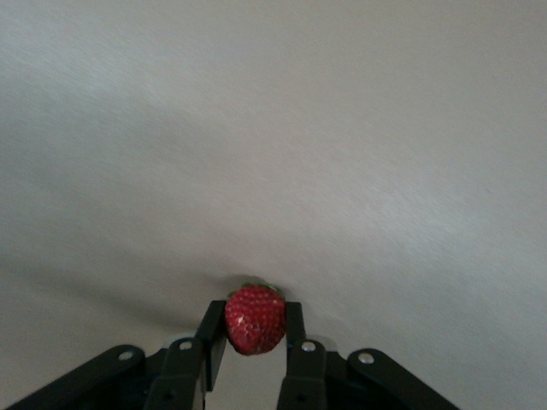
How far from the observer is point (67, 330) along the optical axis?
15.7 centimetres

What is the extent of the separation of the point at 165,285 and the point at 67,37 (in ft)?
0.400

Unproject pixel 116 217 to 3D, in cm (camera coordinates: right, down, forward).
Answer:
(-7.5, 0.4, 15.5)

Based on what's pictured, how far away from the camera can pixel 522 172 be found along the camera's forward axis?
167mm

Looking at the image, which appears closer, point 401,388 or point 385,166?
point 401,388

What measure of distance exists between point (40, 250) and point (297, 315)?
12.3cm

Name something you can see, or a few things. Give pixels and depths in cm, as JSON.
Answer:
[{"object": "strawberry", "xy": [254, 319], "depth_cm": 14.0}]

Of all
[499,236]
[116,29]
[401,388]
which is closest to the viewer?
[401,388]

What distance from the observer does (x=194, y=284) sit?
16.0 centimetres

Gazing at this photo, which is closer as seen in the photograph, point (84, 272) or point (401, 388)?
point (401, 388)

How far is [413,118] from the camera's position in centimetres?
16.1

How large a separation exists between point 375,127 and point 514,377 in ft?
0.499

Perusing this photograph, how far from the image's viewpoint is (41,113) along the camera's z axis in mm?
149

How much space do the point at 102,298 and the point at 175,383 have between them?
8.6 centimetres

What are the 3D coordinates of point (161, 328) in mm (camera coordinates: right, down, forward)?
(-56, 58, 160)

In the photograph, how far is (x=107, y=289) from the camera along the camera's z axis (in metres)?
0.157

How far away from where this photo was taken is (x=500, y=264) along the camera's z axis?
0.170 meters

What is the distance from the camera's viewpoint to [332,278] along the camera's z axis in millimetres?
164
